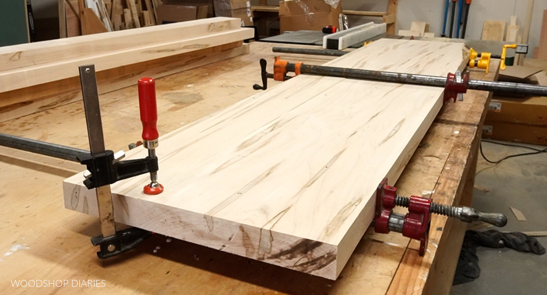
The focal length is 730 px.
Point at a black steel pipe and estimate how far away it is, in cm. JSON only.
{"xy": [309, 51], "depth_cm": 308.9}
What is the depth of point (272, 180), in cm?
141.0
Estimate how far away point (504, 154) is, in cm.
409.2
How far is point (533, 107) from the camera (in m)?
3.968
